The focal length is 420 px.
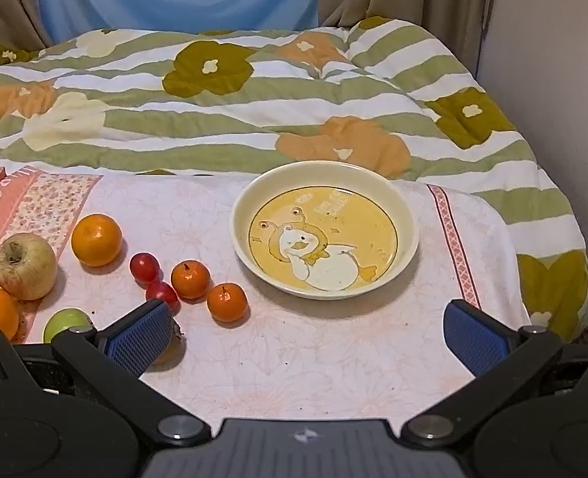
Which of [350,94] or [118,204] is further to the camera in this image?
[350,94]

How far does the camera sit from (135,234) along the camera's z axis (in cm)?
47.2

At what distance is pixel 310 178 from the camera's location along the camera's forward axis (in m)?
0.515

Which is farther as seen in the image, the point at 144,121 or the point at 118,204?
the point at 144,121

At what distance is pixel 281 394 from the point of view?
34.8cm

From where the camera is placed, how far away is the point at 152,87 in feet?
3.437

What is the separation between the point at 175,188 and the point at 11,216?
0.239 m

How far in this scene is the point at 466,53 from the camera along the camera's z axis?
1.404m

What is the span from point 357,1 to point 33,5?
124.1 centimetres

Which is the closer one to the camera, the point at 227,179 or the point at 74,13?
the point at 227,179

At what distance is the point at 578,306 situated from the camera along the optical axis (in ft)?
2.131

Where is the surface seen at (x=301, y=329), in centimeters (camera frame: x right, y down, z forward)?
(0.7, 8.5, 39.4)

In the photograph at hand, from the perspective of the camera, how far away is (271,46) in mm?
1223

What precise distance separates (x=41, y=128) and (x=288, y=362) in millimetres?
941

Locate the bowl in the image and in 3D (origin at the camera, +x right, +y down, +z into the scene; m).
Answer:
(407, 216), at (0.124, -0.023, 0.457)

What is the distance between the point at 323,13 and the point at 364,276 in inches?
49.19

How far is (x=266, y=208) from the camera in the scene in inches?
19.44

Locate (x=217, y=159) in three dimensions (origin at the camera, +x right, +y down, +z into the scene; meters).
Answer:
(-0.156, -0.161, 0.852)
